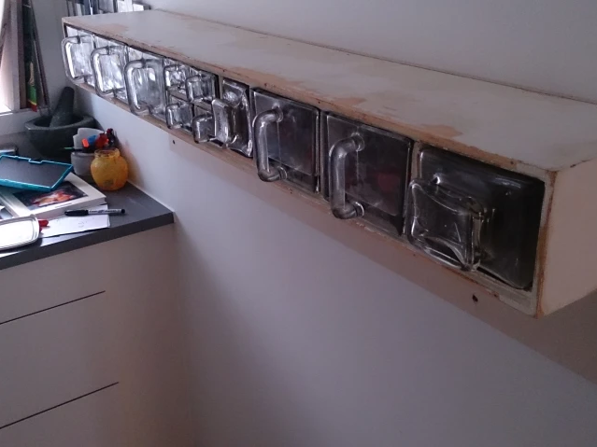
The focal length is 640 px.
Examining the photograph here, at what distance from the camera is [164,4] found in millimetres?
1429

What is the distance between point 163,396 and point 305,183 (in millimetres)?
1285

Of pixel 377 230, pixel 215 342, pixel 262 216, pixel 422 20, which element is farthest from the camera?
pixel 215 342

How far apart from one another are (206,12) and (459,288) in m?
0.79

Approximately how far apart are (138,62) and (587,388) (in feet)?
2.81

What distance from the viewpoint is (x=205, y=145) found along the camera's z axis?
1.03m

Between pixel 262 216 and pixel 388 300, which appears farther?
pixel 262 216

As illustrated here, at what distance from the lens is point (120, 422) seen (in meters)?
1.86

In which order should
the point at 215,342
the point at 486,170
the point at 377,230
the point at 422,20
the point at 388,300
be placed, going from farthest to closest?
the point at 215,342, the point at 388,300, the point at 422,20, the point at 377,230, the point at 486,170

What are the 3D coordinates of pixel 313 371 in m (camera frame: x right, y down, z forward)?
(0.03, 0.30, 1.28)

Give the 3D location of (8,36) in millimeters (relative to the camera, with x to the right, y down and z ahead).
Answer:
(-905, -584, 2011)

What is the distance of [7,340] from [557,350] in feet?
4.43

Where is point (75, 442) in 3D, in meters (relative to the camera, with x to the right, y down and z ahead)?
(-0.62, 0.61, 1.79)

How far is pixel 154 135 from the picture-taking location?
66.1 inches

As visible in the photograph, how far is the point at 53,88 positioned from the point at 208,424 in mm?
1190

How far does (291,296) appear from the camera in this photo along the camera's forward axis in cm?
128

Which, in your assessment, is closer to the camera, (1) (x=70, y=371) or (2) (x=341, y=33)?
(2) (x=341, y=33)

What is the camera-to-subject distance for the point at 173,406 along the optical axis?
6.35 feet

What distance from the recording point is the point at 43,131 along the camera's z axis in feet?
6.53

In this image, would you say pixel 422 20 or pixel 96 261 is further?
pixel 96 261

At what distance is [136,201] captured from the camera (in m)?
1.80

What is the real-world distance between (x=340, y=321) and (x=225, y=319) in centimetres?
50

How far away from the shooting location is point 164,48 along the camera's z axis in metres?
1.03
